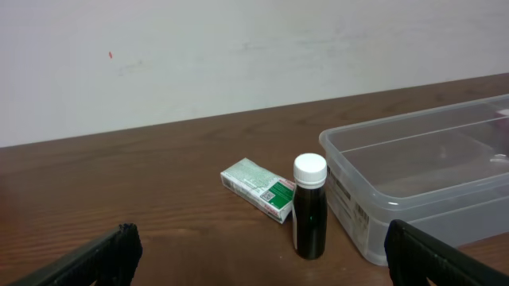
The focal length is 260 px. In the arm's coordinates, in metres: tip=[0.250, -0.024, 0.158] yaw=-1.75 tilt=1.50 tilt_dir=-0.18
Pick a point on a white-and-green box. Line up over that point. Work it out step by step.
White-and-green box: pixel (258, 187)
Where the gripper would land: below the picture
Error right in the picture ~ -0.007 m
Error up in the picture ~ 0.196 m
Picture right, in the arm's axes = (cos(yaw), sin(yaw)) = (cos(-1.75), sin(-1.75)) = (-0.178, -0.984)
Picture up, in the arm's axes = (-sin(yaw), cos(yaw)) = (0.984, -0.178)
Move = error right * picture right + error up * picture up = -0.007 * (-0.178, -0.984) + 0.196 * (0.984, -0.178) = (0.194, -0.028) m
New position = tip + move = (0.250, -0.024) + (0.194, -0.028) = (0.444, -0.052) m
Length of the move = sqrt(0.194**2 + (-0.028)**2) = 0.196 m
Already lined up (within 0.02 m)? 0.196 >= 0.02, so no
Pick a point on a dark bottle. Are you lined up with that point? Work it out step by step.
Dark bottle: pixel (309, 208)
Where the gripper would land: below the picture
Error right in the picture ~ 0.043 m
Error up in the picture ~ 0.111 m
Picture right, in the arm's axes = (cos(yaw), sin(yaw)) = (cos(-1.75), sin(-1.75)) = (-0.178, -0.984)
Picture up, in the arm's axes = (-sin(yaw), cos(yaw)) = (0.984, -0.178)
Move = error right * picture right + error up * picture up = 0.043 * (-0.178, -0.984) + 0.111 * (0.984, -0.178) = (0.102, -0.062) m
New position = tip + move = (0.250, -0.024) + (0.102, -0.062) = (0.352, -0.086) m
Length of the move = sqrt(0.102**2 + (-0.062)**2) = 0.119 m
Lined up (within 0.02 m)? 0.119 >= 0.02, so no
